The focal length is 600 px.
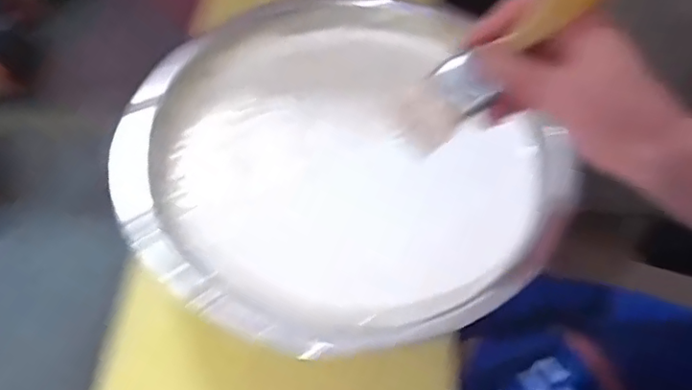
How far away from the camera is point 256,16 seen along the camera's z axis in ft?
1.82

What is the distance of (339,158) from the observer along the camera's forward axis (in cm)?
49.4

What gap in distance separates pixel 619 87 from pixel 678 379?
24.6 cm

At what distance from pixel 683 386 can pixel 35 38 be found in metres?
0.78

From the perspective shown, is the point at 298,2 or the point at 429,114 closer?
the point at 429,114

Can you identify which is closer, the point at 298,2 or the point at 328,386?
the point at 328,386

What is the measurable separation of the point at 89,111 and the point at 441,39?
0.47 metres

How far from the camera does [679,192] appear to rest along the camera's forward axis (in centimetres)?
35.0

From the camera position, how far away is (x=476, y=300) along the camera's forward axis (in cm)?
39.6

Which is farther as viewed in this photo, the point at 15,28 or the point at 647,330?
the point at 15,28

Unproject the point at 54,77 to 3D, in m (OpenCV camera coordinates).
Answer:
(-0.365, -0.148, 0.747)

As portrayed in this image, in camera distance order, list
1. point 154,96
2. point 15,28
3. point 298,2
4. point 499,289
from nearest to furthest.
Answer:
point 499,289 → point 154,96 → point 298,2 → point 15,28

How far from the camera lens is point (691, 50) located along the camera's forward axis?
4.762 feet

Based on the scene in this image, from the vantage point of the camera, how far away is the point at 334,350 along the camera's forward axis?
14.90 inches

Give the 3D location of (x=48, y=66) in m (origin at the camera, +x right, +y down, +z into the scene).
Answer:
(-0.372, -0.161, 0.747)

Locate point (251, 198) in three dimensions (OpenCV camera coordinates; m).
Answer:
(-0.078, 0.003, 0.496)

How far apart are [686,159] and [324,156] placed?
0.26 m

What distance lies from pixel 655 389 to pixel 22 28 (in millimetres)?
773

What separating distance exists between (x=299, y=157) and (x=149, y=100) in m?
0.13

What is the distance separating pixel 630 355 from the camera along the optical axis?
462mm

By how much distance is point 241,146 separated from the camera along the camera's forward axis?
0.50 metres

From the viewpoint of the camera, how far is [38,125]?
2.066 ft

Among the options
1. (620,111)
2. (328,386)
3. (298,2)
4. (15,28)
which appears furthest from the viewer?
(15,28)
